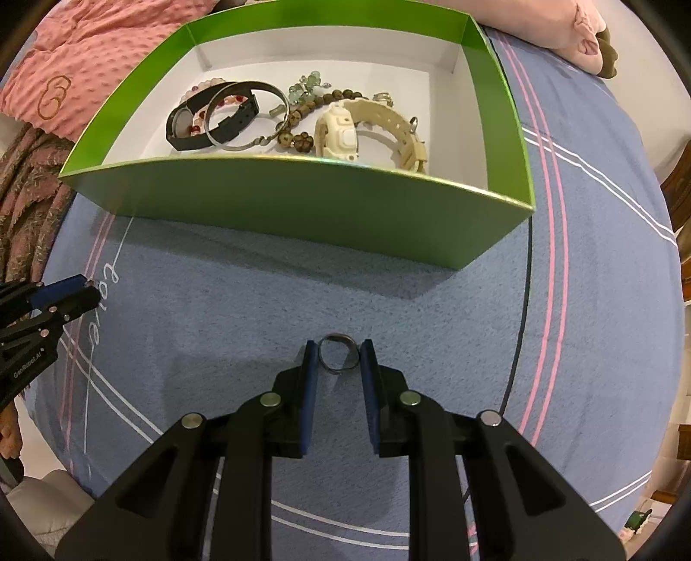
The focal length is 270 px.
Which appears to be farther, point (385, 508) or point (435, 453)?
point (385, 508)

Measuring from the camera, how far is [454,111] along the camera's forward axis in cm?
16.1

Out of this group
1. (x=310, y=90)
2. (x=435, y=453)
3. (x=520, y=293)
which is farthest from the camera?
(x=310, y=90)

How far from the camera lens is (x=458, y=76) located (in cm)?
15.5

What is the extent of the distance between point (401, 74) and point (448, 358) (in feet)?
0.76

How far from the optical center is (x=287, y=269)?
145 mm

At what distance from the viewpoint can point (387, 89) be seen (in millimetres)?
175

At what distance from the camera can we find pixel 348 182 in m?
0.08

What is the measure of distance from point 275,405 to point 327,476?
0.08m

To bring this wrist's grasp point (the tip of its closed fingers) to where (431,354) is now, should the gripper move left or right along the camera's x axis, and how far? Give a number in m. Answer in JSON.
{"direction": "right", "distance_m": 0.046}

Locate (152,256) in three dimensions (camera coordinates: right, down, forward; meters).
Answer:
(-0.133, -0.018, 0.153)

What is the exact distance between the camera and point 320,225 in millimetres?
123

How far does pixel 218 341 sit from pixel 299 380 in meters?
0.07

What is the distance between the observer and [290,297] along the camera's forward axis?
0.14m

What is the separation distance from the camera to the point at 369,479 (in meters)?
0.12

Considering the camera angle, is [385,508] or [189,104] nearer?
[385,508]

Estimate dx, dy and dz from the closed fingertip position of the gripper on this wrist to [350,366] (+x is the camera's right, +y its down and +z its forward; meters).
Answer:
(0.004, 0.007, 0.002)

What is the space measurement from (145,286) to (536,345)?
10.14 inches

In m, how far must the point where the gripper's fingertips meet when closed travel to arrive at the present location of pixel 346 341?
0.008

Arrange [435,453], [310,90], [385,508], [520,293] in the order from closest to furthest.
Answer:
[435,453] < [385,508] < [520,293] < [310,90]

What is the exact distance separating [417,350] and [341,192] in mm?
88

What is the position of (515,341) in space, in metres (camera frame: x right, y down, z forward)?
(0.102, 0.035, 0.128)

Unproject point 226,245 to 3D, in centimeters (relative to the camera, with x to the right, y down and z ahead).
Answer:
(-6.9, -2.2, 15.1)

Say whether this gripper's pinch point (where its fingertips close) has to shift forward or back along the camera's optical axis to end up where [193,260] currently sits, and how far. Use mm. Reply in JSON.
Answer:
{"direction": "forward", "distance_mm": 21}

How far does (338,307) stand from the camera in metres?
0.14

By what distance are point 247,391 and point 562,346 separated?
0.641ft

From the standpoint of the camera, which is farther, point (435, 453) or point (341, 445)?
point (341, 445)
